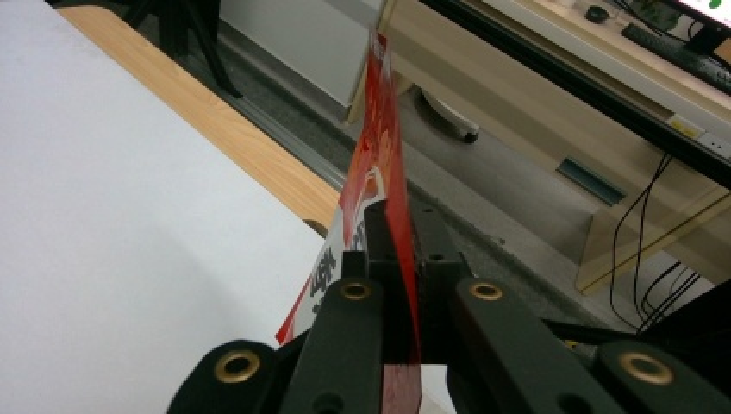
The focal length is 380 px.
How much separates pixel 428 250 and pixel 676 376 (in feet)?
0.146

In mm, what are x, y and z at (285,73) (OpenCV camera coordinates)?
(-354, -595, 1670)

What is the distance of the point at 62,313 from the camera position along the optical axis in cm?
29.4

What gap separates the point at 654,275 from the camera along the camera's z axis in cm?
137.9

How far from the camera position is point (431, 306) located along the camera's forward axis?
78mm

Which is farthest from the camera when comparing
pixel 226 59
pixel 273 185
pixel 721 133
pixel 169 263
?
pixel 226 59

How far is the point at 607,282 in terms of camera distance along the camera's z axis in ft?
4.312

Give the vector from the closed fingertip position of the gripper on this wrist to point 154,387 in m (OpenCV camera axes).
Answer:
(-0.168, 0.130, 0.169)

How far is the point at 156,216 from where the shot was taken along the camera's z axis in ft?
1.230

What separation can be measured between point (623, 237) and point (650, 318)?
362 mm

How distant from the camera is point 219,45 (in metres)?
1.744

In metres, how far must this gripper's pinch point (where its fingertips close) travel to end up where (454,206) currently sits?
1.445

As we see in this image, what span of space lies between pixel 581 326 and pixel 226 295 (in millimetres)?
1134

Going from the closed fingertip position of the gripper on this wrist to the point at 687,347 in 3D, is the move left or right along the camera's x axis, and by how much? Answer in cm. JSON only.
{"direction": "right", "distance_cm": 79.0}

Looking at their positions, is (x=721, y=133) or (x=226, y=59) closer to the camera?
(x=721, y=133)

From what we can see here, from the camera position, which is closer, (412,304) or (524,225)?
(412,304)

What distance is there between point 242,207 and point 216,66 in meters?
1.287

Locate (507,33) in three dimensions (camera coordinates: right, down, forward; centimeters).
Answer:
(32.6, -39.4, 84.8)

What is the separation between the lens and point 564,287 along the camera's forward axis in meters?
1.409

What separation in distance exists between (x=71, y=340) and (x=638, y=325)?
1.668 metres

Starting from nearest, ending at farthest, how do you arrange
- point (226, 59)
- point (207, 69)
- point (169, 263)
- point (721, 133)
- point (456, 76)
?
1. point (169, 263)
2. point (721, 133)
3. point (456, 76)
4. point (207, 69)
5. point (226, 59)

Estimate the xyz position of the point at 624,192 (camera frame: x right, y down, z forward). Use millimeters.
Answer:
(823, -45, 1175)

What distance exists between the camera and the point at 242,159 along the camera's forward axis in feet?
1.606

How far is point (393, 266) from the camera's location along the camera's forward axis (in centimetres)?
7.9

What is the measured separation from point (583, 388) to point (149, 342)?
333mm

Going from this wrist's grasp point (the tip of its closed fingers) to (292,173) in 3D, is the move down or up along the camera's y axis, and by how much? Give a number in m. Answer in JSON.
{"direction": "up", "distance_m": 0.051}

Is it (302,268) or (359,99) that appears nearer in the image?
(302,268)
